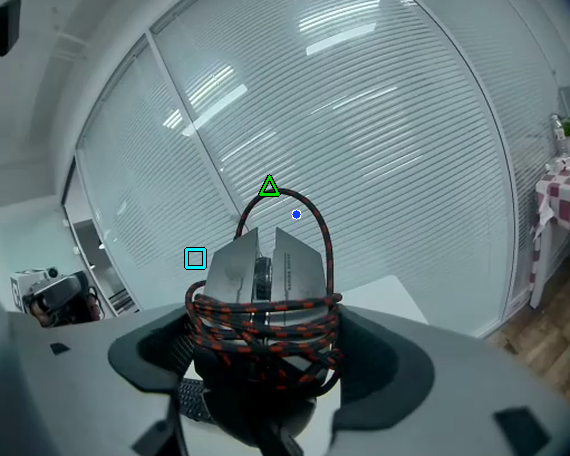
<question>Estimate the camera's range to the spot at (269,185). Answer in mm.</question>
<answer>600 millimetres.</answer>
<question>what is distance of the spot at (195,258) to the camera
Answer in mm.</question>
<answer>711 millimetres.</answer>
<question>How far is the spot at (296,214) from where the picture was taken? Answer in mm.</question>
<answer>616 millimetres.</answer>
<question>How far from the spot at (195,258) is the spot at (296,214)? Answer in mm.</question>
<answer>503 millimetres.</answer>
